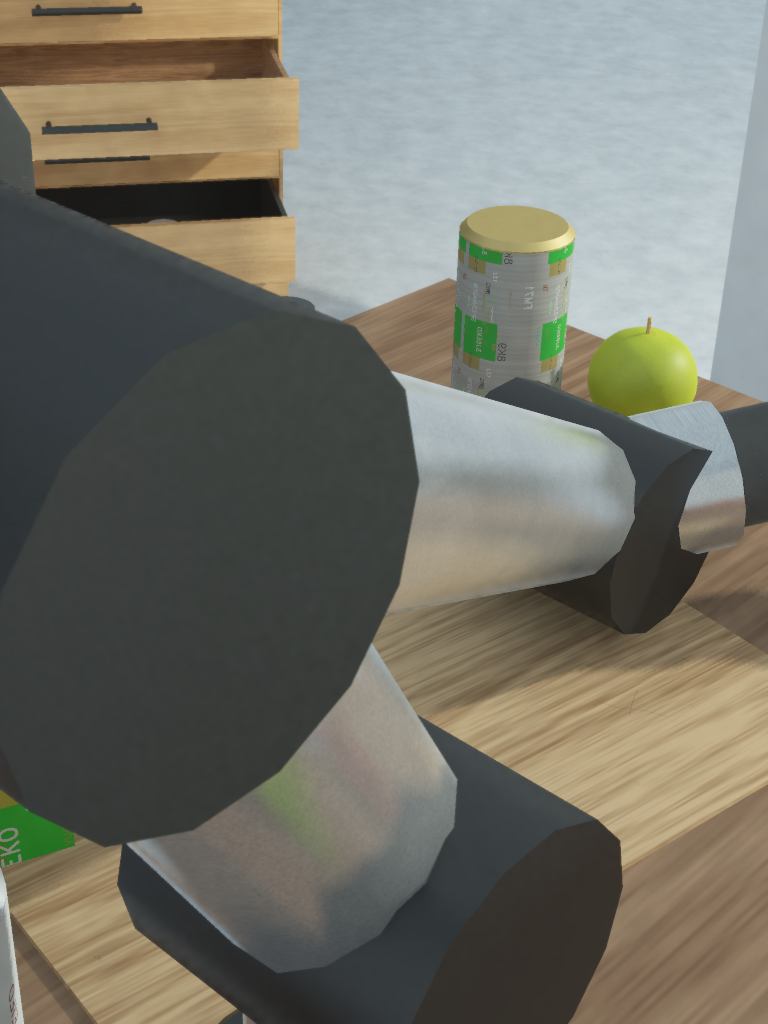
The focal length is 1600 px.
The can near 511,298 is how far from the camera? Answer: 90 cm
The spot at pixel 302,111 is how far from the camera? Answer: 363 cm
The spot at pixel 390,293 is how far from the camera? Answer: 277 cm
The spot at pixel 569,172 is how far from the camera? Answer: 333 cm
The spot at pixel 108,669 is how far from the camera? Answer: 25 cm
The spot at pixel 35,2 is how far from the camera? Answer: 237 cm
Looking at this photo, what's the depth of the spot at pixel 601,568? Answer: 72 cm
Give the depth of the spot at pixel 657,433 relative to the camera. Answer: 74 cm
